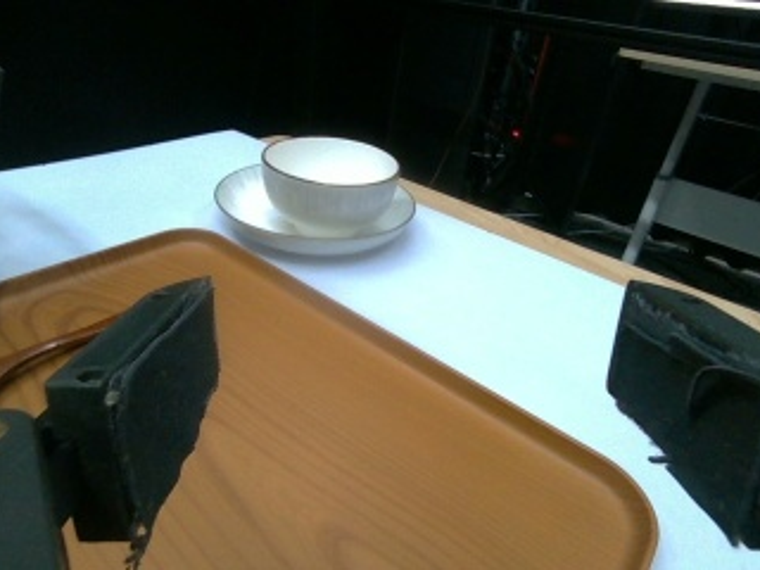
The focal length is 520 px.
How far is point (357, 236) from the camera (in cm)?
41.7
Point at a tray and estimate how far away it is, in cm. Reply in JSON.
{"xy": [364, 466], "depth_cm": 25.3}
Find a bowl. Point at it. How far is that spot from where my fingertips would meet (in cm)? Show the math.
Where the fingertips would meet: at (403, 314), depth ≈ 11.2 cm
Bowl: at (347, 195), depth ≈ 39.3 cm
Ahead = object depth - fingertip depth = 39.3 - 11.2 = 28.1 cm
Right of the fingertips ≈ -2.0 cm
Down from the fingertips ≈ -7.4 cm
Distance = √(ahead² + right² + down²) = √(28.1² + (-2.0)² + (-7.4)²) = 29.1 cm
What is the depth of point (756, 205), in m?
1.45
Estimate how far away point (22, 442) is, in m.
0.06
